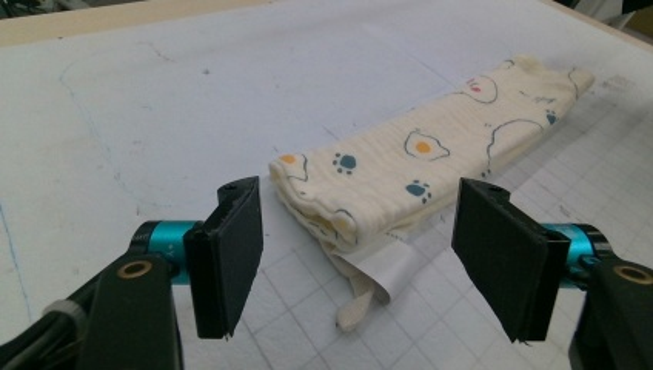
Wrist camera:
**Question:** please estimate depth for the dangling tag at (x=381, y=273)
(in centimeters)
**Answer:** Depth: 16.2 centimeters.

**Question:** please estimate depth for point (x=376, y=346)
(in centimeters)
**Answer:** Depth: 15.4 centimeters.

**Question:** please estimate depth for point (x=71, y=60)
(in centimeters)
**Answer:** Depth: 25.3 centimeters.

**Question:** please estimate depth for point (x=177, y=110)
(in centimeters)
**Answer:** Depth: 23.6 centimeters.

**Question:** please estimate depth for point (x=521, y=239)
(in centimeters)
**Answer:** Depth: 7.6 centimeters.

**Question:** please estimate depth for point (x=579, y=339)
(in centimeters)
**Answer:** Depth: 6.7 centimeters.

